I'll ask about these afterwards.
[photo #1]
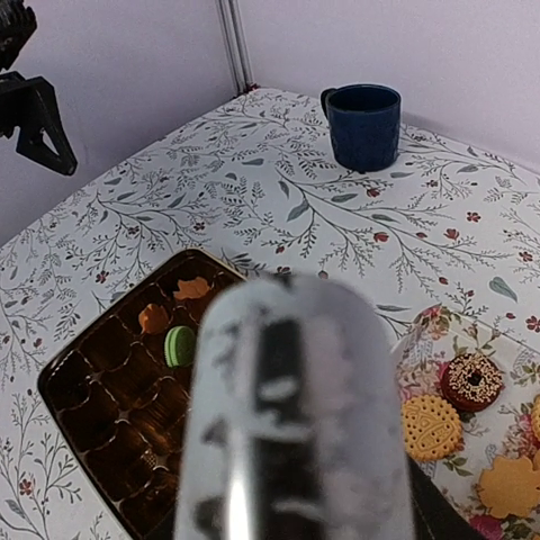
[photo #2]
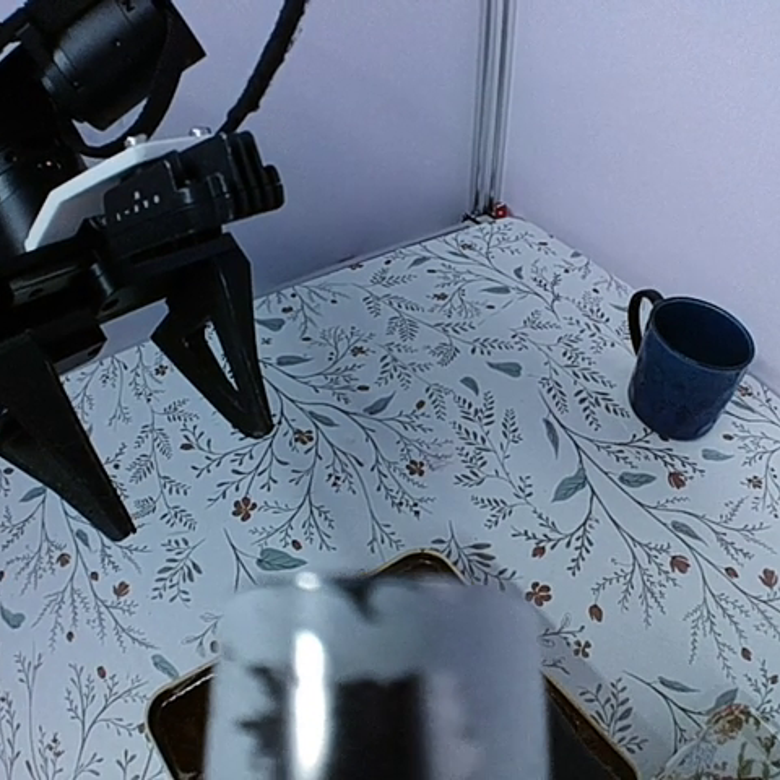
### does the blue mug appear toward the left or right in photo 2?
right

